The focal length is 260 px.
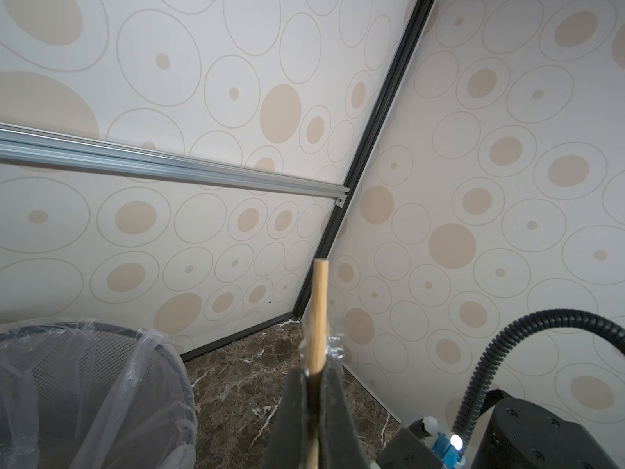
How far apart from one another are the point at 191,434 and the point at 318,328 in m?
0.239

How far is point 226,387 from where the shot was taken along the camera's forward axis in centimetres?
58.4

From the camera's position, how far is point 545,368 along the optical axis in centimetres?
54.8

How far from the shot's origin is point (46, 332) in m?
0.269

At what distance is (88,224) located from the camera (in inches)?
15.07

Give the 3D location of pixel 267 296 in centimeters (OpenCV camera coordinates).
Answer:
(-13.7, 17.7, 80.2)

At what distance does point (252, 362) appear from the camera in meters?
0.666

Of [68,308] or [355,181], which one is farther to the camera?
[355,181]

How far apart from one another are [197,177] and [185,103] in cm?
10.3

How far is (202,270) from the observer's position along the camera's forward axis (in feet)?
1.889

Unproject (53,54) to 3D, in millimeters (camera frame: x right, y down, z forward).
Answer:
(-280, -182, 282)

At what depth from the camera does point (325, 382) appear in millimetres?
84

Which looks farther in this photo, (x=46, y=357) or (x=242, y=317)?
(x=242, y=317)

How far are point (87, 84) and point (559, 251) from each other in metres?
0.819

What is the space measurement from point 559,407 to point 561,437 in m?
0.535

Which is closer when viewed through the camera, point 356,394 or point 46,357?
point 46,357

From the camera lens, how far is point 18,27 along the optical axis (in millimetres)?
258
